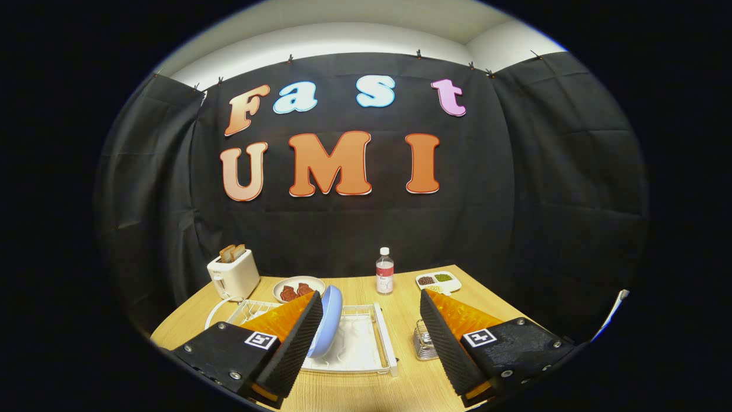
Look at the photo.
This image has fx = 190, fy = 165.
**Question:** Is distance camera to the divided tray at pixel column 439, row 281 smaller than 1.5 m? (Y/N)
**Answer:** Y

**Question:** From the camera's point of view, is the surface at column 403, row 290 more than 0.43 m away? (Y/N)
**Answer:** Y

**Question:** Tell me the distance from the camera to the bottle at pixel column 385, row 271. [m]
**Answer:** roughly 0.560 m

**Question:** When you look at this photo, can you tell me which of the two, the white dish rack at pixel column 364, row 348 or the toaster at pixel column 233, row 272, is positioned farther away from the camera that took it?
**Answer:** the toaster

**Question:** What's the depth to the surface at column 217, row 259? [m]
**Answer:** roughly 0.482 m

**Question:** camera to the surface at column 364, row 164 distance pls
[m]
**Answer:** roughly 0.764 m

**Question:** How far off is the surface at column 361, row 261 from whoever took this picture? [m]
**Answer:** roughly 0.807 m

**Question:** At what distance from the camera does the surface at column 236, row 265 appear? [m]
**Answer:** roughly 0.485 m

